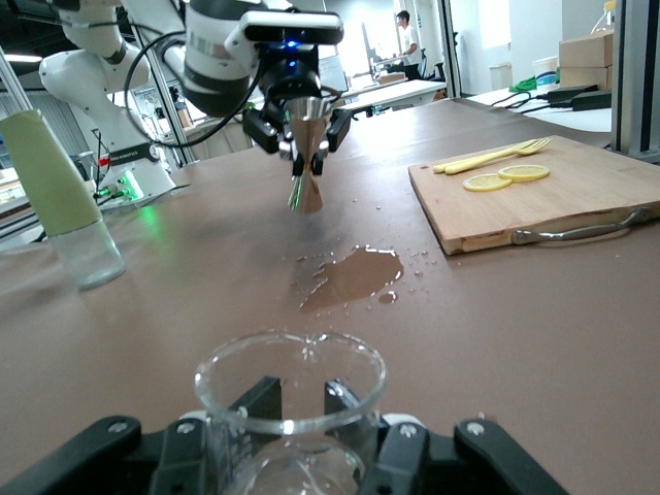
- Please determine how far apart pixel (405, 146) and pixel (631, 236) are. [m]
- 0.648 m.
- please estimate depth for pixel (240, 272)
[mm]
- 471 mm.
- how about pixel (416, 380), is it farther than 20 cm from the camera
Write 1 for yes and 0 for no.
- 1
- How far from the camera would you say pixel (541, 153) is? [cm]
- 55.9 cm.
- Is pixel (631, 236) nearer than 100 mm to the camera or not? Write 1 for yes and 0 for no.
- 0
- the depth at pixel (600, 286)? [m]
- 0.281 m.
